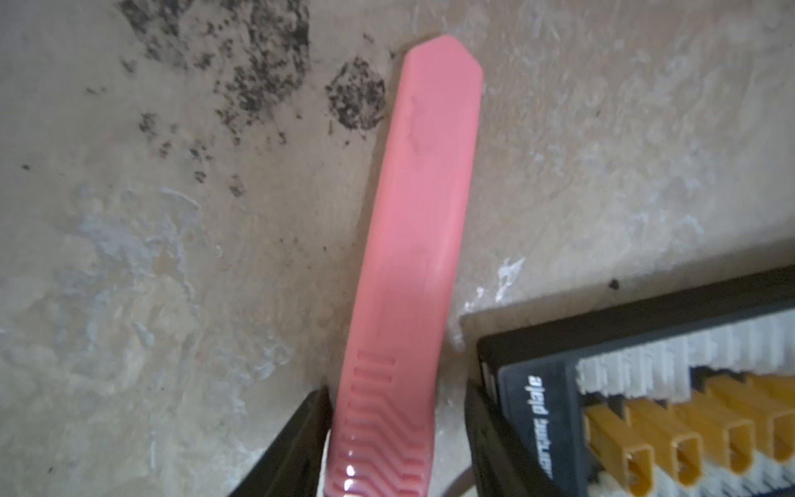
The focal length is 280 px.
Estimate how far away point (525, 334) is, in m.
0.094
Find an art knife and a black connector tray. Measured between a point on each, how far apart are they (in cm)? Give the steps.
Art knife: at (421, 206), depth ≈ 8.0 cm
Black connector tray: at (646, 388), depth ≈ 8.5 cm
Offset across the image ≈ 8.6 cm
Depth offset = 8.5 - 8.0 = 0.5 cm
Straight-line distance = sqrt(offset across the image^2 + depth offset^2) = sqrt(8.6^2 + 0.5^2) = 8.6 cm
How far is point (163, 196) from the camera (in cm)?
8.8
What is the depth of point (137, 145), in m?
0.086
